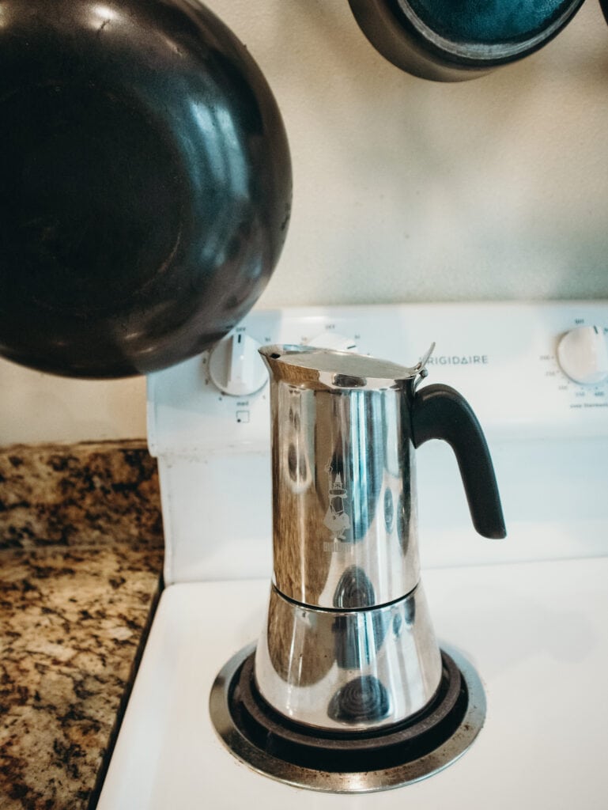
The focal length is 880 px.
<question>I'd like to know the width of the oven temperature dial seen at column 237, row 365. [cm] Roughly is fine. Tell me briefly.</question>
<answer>Probably around 4 cm.</answer>
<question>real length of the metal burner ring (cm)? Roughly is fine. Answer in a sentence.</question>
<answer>That's around 13 cm.</answer>
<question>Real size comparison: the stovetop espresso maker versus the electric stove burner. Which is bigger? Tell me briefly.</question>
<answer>In real life, the stovetop espresso maker.</answer>
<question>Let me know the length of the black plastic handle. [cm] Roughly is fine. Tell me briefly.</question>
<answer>9 cm end to end.</answer>
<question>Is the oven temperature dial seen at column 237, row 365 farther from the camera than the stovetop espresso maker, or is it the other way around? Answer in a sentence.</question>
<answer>The farther one is the oven temperature dial.</answer>
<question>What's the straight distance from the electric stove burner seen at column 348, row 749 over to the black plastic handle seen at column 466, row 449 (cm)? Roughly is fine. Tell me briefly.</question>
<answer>Approximately 17 cm.</answer>
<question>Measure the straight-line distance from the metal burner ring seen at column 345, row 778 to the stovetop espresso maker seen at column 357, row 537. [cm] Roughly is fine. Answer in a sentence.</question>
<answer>It comes to 12 cm.</answer>
